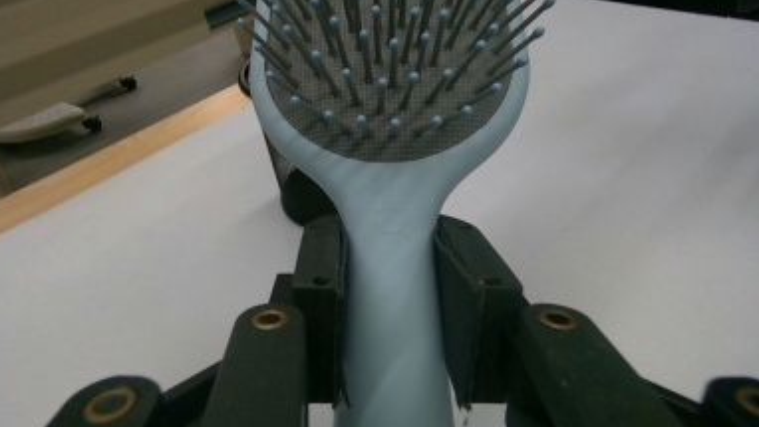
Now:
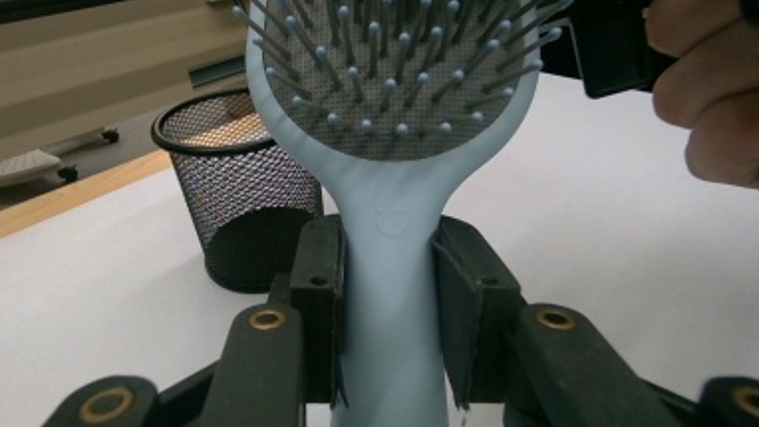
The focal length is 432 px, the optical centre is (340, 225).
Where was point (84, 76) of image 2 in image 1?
[101, 22]
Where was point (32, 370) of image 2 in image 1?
[146, 304]
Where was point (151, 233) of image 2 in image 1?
[222, 180]
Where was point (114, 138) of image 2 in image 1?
[131, 85]
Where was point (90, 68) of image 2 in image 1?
[106, 13]
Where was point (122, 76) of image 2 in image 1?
[138, 20]
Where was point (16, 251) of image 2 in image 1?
[100, 201]
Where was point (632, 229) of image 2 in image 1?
[688, 158]
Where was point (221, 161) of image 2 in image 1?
hidden
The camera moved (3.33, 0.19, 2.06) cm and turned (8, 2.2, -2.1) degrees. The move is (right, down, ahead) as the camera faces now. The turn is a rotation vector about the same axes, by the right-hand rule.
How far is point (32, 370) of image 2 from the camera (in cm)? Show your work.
Same point in image 1: (146, 304)
Lens distortion: small
Without the rotation = (146, 304) rotated by (-8, -2.2, 2.1) degrees = (114, 363)
Shift in x = 114 - 32 = 82 px
Pixels from centre = 114 - 340 = -226 px
Depth = (focal length * move right - pixels from centre * move ahead) / shift = (432 * 3.33 - (-226) * 2.06) / 82 = (1438.56 - (-465.56)) / 82 = 1904.12 / 82 = 23.2 cm
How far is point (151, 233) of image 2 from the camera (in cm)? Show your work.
Same point in image 1: (222, 180)
Lens distortion: small
Without the rotation = (222, 180) rotated by (-8, -2.2, 2.1) degrees = (205, 236)
Shift in x = 205 - 151 = 54 px
Pixels from centre = 205 - 340 = -135 px
Depth = (focal length * move right - pixels from centre * move ahead) / shift = (432 * 3.33 - (-135) * 2.06) / 54 = (1438.56 - (-278.1)) / 54 = 1716.66 / 54 = 31.8 cm
